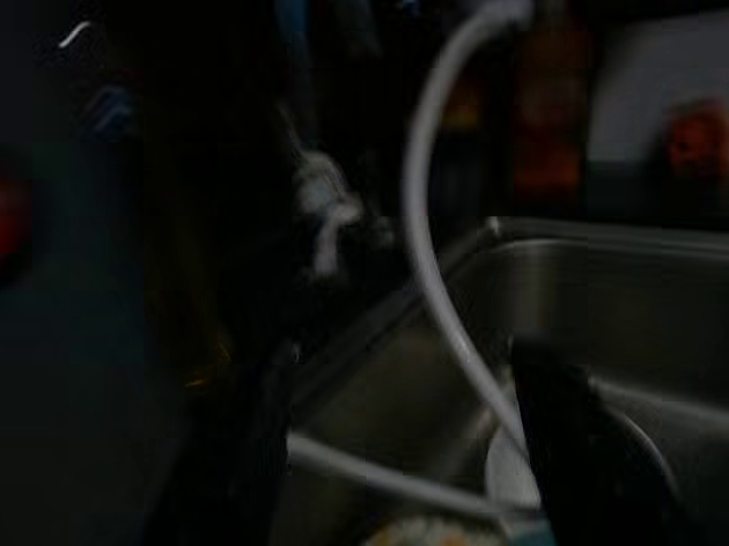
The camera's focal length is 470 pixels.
Which has the larger depth value, the surface at [281, 423] or the surface at [370, 389]?
the surface at [370, 389]

Which has the larger depth value, the surface at [663, 389] or the surface at [383, 323]?
the surface at [663, 389]

I want to know how far the surface at [281, 423] is from the surface at [663, 389]. Give it in centimeters.
58.4 cm

Please report the distance between the lens and the surface at [291, 161]. Give it in centimeters.
38.3 cm

